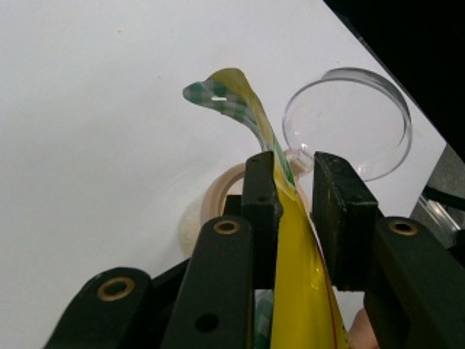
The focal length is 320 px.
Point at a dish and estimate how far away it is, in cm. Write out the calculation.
Pixel: (348, 121)
Edges: (285, 111), (411, 133)
Apparent size = sqrt((411 - 285)**2 + (133 - 111)**2) = 128 px
Real size ~ 7.5 cm
Depth = focal length * real size / apparent size = 320 * 7.5 / 128 = 18.8 cm
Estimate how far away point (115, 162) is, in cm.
27.0
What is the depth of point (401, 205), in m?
0.40
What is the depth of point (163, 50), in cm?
32.0
